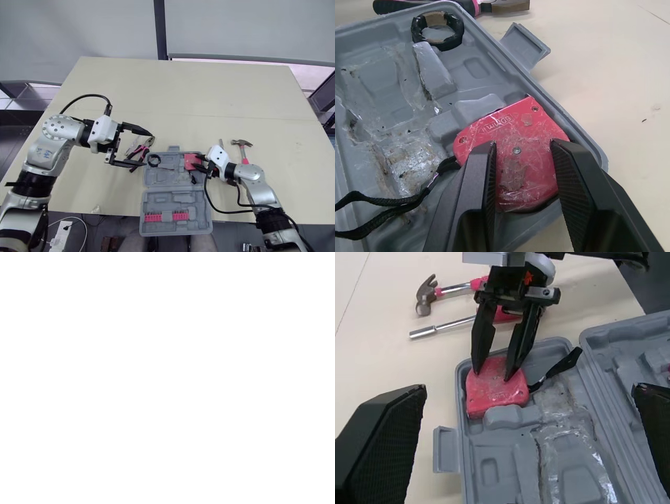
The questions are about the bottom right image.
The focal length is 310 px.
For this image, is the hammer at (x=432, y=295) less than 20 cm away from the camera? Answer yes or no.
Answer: No
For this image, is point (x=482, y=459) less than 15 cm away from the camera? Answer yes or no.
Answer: No
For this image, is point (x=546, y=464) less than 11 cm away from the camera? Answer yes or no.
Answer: No
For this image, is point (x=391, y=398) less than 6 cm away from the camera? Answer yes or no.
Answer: No
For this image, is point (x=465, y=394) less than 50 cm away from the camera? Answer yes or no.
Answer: Yes
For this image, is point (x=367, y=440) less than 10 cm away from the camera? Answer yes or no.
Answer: Yes
